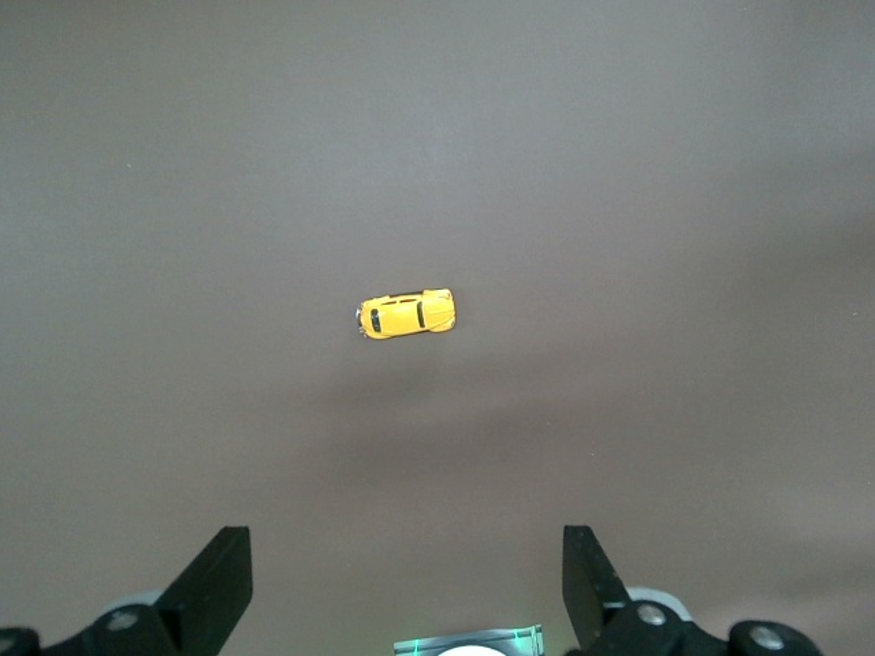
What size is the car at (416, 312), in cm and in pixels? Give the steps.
True size ≈ 10.8 cm
Edges: (357, 320), (454, 308)
Size in the image = √((454 − 357)² + (320 − 308)²) = 98 px
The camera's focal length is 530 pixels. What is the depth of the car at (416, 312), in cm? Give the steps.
Distance from the camera = focal length × true size ÷ size in the image = 530 × 10.8 ÷ 98 = 58.4 cm
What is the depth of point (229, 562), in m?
0.136
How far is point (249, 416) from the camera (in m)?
0.630
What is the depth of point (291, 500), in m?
0.651
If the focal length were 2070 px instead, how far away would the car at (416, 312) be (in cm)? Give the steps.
Distance from the camera = focal length × true size ÷ size in the image = 2070 × 10.8 ÷ 98 = 228.1 cm
